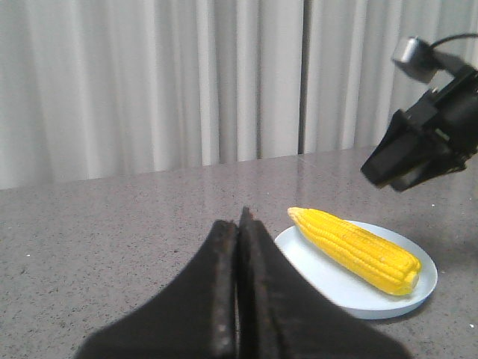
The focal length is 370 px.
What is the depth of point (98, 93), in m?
0.719
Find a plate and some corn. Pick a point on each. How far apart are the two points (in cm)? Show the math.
Plate: pixel (346, 289), depth ≈ 39.9 cm
Corn: pixel (390, 268), depth ≈ 37.5 cm
Difference in the image plane ≈ 4.9 cm
Depth difference = 39.9 − 37.5 = 2.4 cm
Total distance = √(difference in the image plane² + depth difference²) = √(4.9² + 2.4²) = 5.5 cm
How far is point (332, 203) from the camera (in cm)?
62.1
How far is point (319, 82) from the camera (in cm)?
87.5
